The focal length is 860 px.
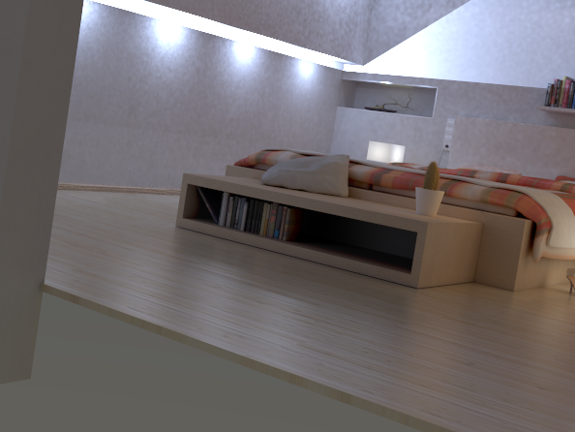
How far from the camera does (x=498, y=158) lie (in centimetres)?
747

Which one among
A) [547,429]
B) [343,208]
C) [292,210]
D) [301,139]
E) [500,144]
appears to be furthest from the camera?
[301,139]

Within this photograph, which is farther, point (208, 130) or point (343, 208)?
point (208, 130)

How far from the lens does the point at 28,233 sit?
8.90 feet

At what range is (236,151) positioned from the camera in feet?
24.0

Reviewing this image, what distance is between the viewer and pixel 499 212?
4565mm

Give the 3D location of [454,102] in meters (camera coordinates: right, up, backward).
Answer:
(1.50, 1.03, -7.81)

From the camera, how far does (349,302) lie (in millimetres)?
3350

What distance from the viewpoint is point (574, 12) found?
7.22m

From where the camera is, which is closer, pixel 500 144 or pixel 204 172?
pixel 204 172

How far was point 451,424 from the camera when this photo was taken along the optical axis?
6.66 ft

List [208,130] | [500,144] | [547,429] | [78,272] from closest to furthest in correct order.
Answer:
[547,429] < [78,272] < [208,130] < [500,144]

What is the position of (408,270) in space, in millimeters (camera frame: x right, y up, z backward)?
(566, -254, -4101)

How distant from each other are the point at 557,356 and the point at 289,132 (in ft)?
16.9

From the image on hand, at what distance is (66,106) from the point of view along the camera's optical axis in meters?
2.74

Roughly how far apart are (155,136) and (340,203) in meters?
2.60

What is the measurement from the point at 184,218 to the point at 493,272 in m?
1.66

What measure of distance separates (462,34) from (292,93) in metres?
1.60

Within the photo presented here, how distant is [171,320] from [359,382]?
2.09ft

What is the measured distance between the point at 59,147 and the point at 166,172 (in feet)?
12.7

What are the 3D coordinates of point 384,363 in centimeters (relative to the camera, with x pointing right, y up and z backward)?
(27, -42, -249)

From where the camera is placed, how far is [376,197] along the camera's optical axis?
481 centimetres

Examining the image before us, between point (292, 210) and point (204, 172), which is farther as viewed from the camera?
point (204, 172)
